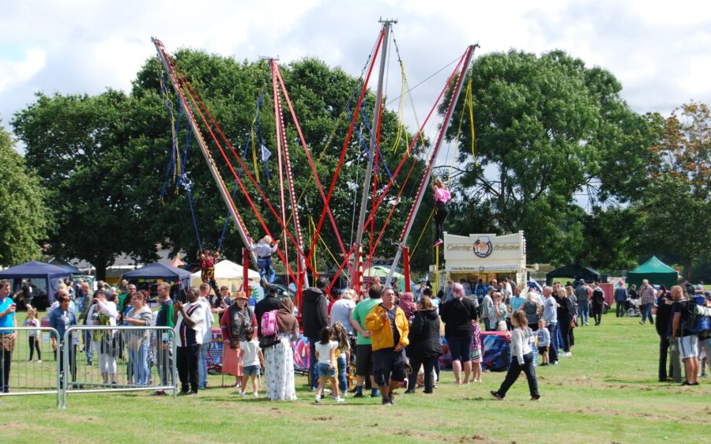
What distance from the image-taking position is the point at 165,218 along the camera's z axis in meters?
50.0

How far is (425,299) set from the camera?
48.7 ft

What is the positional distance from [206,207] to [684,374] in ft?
112

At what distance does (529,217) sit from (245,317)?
114 ft

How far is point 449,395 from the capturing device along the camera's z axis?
49.5 ft

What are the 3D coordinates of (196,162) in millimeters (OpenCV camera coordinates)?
(-7984, -2992, 49408)

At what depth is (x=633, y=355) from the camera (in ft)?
72.8

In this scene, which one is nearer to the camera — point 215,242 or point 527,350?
point 527,350

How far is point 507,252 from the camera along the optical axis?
38356mm

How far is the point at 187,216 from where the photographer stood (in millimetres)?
49758

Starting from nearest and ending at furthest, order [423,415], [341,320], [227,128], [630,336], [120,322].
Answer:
[423,415] → [341,320] → [120,322] → [630,336] → [227,128]

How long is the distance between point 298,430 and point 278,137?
52.9ft

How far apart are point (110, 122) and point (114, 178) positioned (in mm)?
3597

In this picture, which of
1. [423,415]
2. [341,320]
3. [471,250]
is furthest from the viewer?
[471,250]

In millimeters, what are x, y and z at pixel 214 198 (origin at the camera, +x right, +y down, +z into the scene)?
(-7117, -1177, 49733)

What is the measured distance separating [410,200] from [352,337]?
30285mm

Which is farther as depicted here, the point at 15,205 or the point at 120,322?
the point at 15,205

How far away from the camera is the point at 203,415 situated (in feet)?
41.0

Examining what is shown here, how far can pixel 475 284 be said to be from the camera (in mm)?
38571

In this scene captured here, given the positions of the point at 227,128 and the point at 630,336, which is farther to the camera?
the point at 227,128

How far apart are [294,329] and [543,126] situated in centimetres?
3695

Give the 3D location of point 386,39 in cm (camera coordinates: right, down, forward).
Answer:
(78, -455, 2465)

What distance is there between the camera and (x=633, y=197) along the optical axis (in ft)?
176
